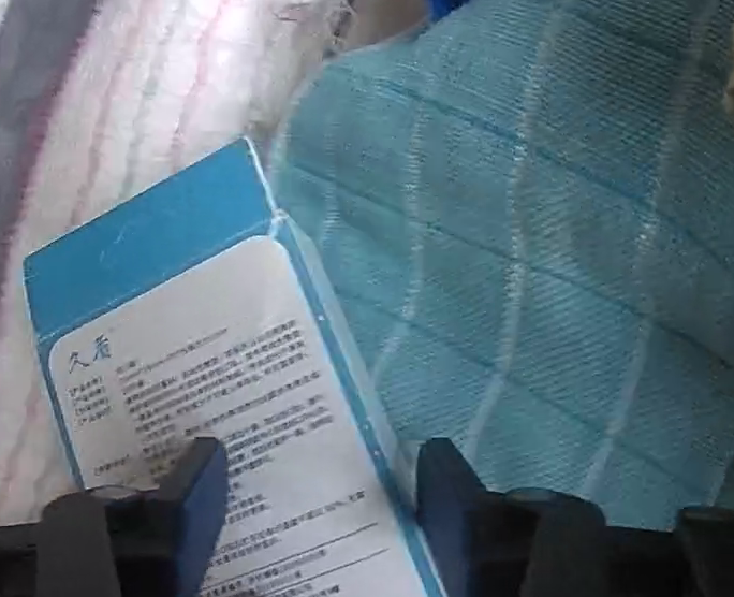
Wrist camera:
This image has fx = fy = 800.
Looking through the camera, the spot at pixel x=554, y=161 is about 15.3 cm away.
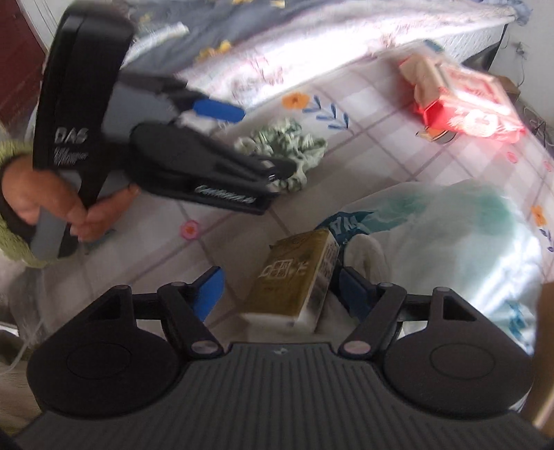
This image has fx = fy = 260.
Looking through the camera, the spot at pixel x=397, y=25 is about 33.5 cm away.
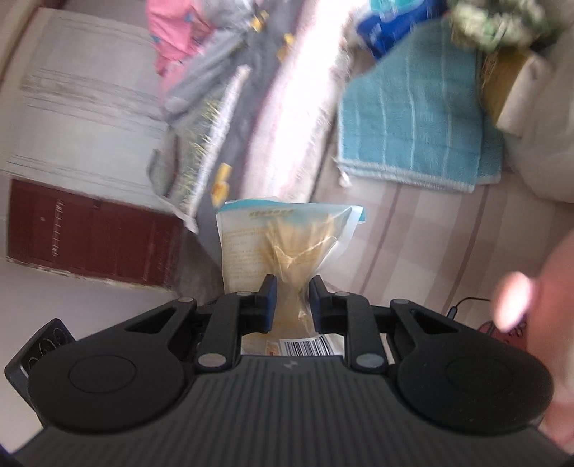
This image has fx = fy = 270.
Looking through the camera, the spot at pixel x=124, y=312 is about 201.2 cm away.
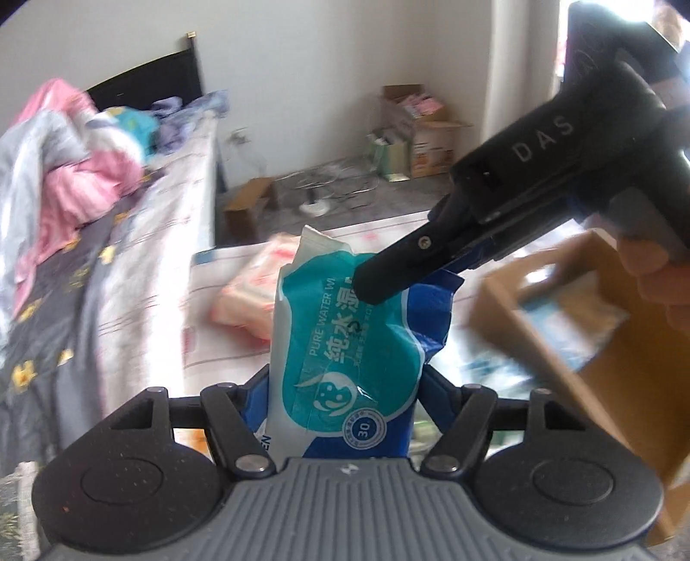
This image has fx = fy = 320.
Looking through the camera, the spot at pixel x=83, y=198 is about 61.8 cm away.
